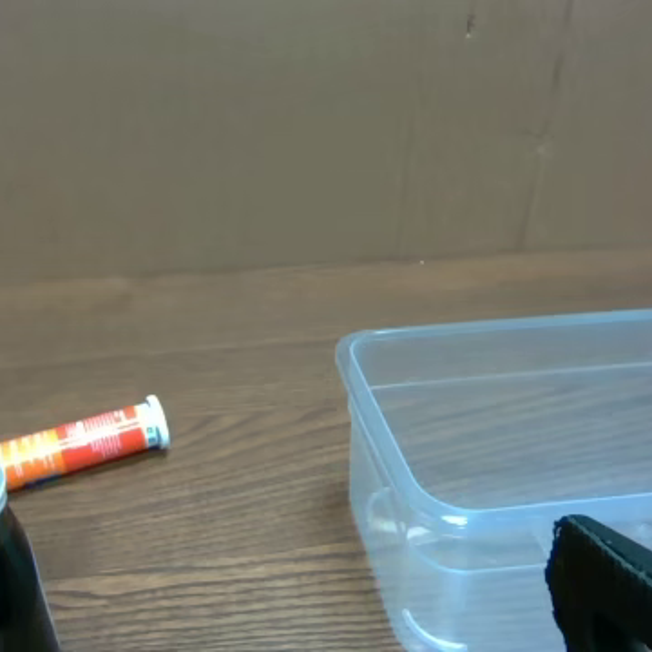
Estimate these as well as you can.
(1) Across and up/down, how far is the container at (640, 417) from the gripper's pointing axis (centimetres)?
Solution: right: 22.8, then down: 13.3
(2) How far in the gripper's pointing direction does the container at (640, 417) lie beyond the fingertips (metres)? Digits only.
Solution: 0.226
